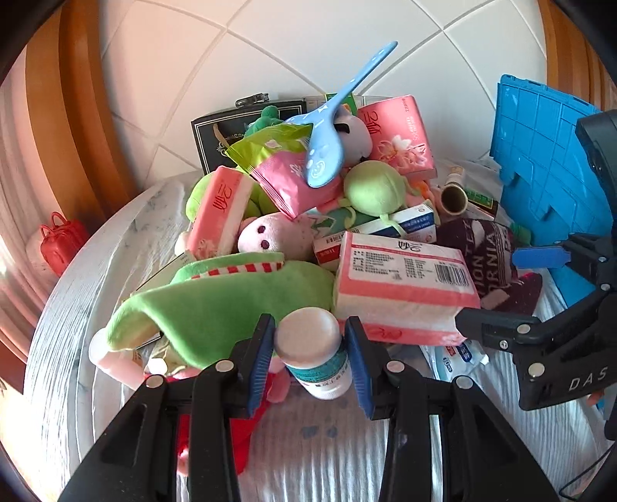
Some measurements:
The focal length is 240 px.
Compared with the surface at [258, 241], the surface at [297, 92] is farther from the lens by 0.32 m.
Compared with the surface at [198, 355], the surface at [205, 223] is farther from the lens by 0.15 m.
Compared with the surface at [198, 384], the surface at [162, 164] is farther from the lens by 0.60 m.
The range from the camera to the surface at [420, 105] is 0.51 m.
